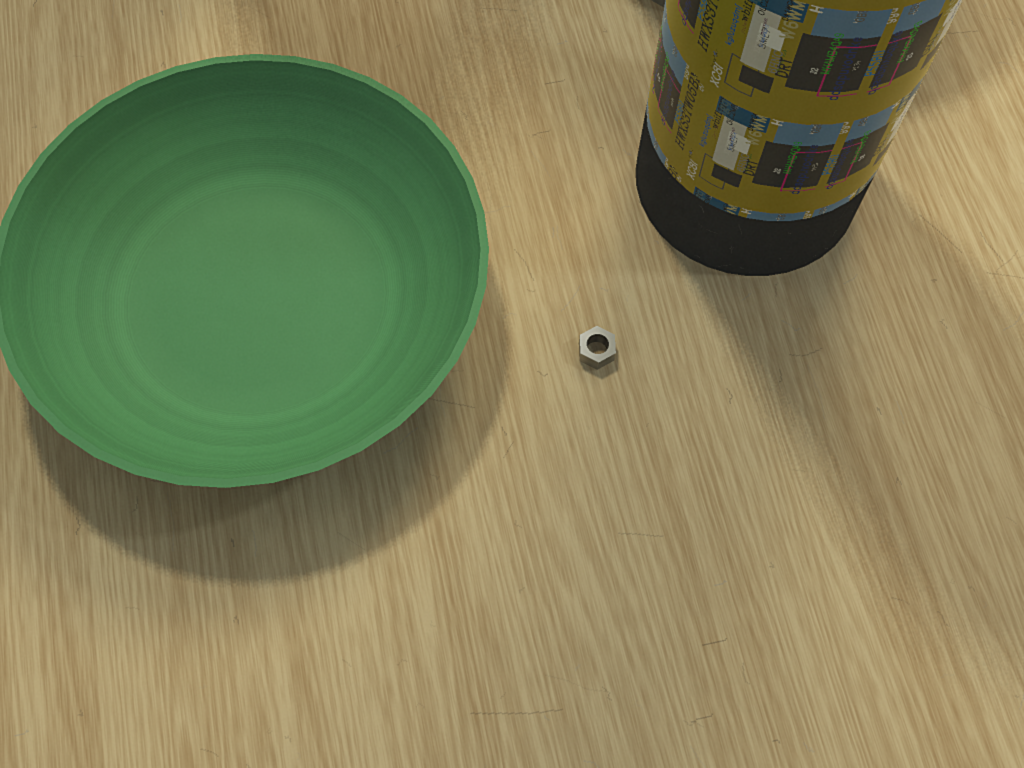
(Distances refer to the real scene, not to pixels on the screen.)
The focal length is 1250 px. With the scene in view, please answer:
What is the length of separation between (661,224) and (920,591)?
0.163m

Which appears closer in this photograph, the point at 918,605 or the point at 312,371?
the point at 918,605

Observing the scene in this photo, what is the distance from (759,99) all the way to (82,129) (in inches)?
9.63

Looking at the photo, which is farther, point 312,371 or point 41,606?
point 312,371

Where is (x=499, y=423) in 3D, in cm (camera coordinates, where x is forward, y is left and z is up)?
(44.8, 0.4, -1.4)

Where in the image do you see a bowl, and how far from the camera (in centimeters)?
(240,270), 46.7 centimeters

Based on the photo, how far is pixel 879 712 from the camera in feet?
1.339

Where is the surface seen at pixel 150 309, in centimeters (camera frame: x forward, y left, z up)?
(46.0, 13.3, 2.7)

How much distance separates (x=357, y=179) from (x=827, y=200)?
17.5 centimetres

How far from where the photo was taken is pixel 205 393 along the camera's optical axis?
1.465ft

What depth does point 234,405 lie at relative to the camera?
0.445 meters

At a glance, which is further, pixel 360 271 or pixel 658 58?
pixel 360 271

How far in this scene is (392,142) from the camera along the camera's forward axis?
0.468 m

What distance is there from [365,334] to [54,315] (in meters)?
0.110

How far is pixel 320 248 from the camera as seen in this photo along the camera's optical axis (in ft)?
1.546

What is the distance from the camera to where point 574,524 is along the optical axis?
0.433 m

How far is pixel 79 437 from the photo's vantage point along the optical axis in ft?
1.330

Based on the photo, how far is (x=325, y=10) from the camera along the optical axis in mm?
522
